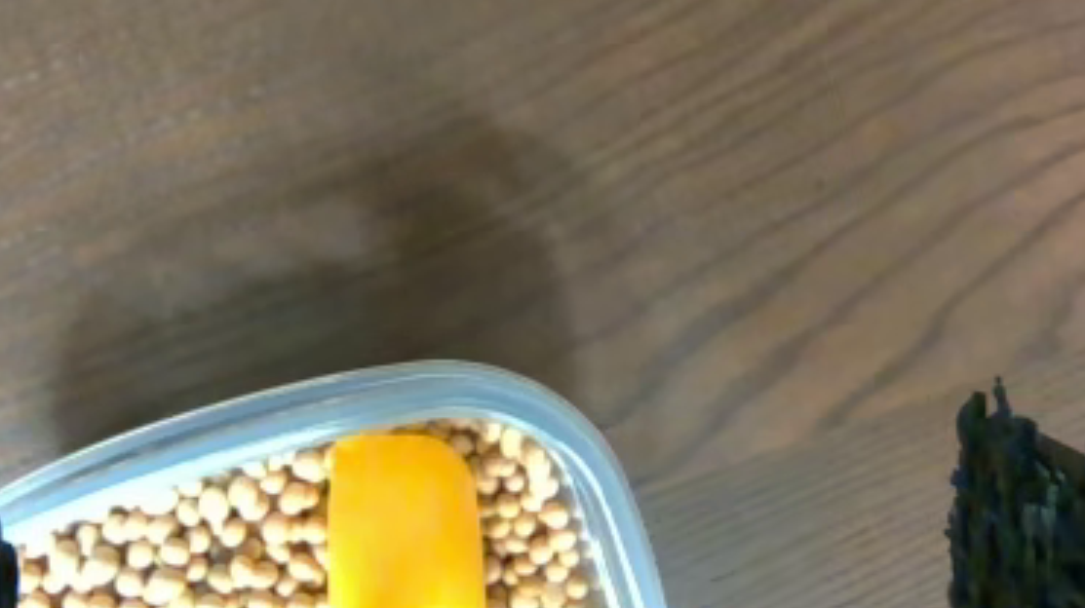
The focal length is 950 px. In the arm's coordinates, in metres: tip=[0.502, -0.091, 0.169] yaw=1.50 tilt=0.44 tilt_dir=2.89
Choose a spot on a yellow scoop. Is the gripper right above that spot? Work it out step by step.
Yellow scoop: at (405, 498)
Spot straight below the gripper: (401, 353)
Offset right in the image ≈ 0.001 m
Offset up in the image ≈ -0.026 m
Image right, in the arm's axes = (cos(yaw), sin(yaw)) = (cos(1.50), sin(1.50)) = (0.071, 0.997)
Image up, in the arm's axes = (-sin(yaw), cos(yaw)) = (-0.997, 0.071)
Move = offset right × image right + offset up × image up = 0.001 × (0.071, 0.997) + (-0.026) × (-0.997, 0.071) = (0.026, -0.001) m
Goal = tip + move = (0.502, -0.091) + (0.026, -0.001) = (0.528, -0.092) m
Distance to move = √(0.026² + (-0.001)²) = 0.026 m
Lined up (within 0.02 m)? 0.026 ≥ 0.02, so no
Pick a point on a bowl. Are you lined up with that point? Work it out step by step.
Bowl: at (203, 442)
Spot straight below the gripper: (401, 353)
Offset right in the image ≈ -0.042 m
Offset up in the image ≈ -0.018 m
Image right, in the arm's axes = (cos(yaw), sin(yaw)) = (cos(1.50), sin(1.50)) = (0.071, 0.997)
Image up, in the arm's axes = (-sin(yaw), cos(yaw)) = (-0.997, 0.071)
Move = offset right × image right + offset up × image up = -0.042 × (0.071, 0.997) + (-0.018) × (-0.997, 0.071) = (0.015, -0.043) m
Goal = tip + move = (0.502, -0.091) + (0.015, -0.043) = (0.517, -0.134) m
Distance to move = √(0.015² + (-0.043)²) = 0.046 m
Lined up (within 0.02 m)? 0.046 ≥ 0.02, so no
